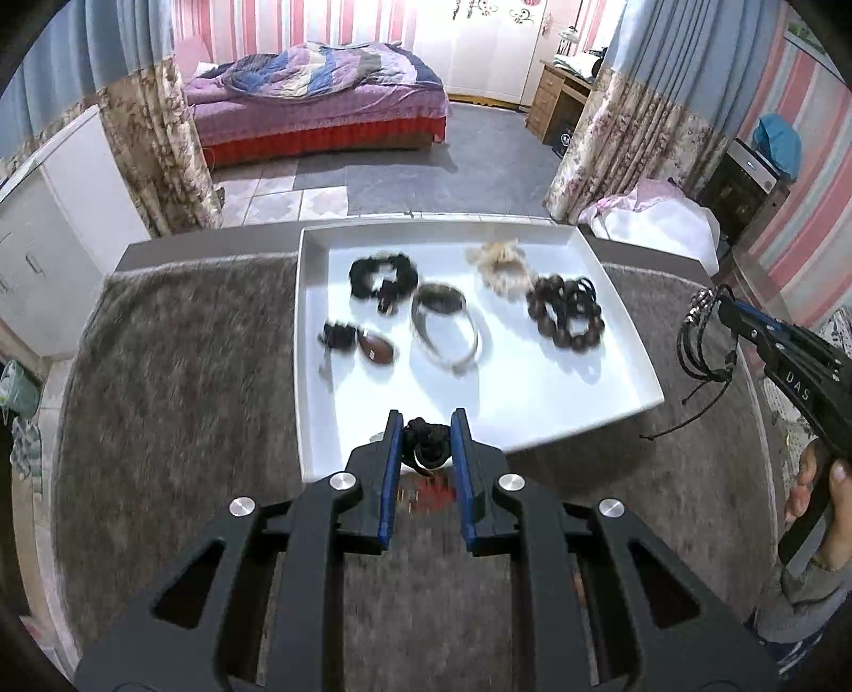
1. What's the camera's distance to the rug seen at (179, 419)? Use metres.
0.225 m
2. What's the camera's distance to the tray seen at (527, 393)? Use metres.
0.285 m
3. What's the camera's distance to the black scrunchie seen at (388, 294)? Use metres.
0.297 m
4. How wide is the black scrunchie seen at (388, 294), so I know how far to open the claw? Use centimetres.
6.4 cm
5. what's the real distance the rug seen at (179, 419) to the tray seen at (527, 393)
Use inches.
12.4 in
